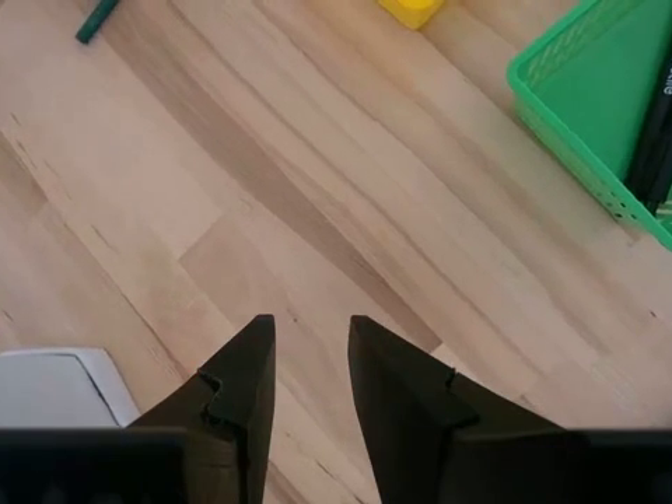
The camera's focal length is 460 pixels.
The planar move that aligns the end effector with the green bin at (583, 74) is 16 centimetres to the right and 6 centimetres up.
The green bin sits 25 centimetres from the camera.
